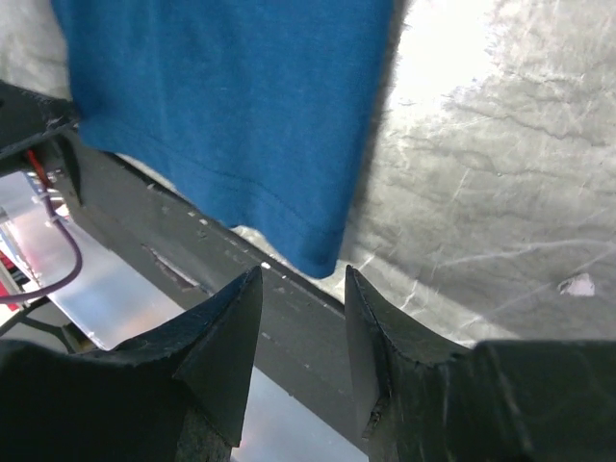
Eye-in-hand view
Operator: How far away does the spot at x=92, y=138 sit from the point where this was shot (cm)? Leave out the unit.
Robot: 24.4
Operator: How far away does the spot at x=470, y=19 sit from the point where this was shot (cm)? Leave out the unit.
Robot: 9.7
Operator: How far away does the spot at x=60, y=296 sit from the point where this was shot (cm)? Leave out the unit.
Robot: 71.5
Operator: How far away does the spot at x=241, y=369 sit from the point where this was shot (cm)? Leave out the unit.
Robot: 11.1
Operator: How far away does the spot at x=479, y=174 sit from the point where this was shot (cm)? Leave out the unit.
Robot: 11.6
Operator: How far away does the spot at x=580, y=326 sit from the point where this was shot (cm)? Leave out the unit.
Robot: 12.1
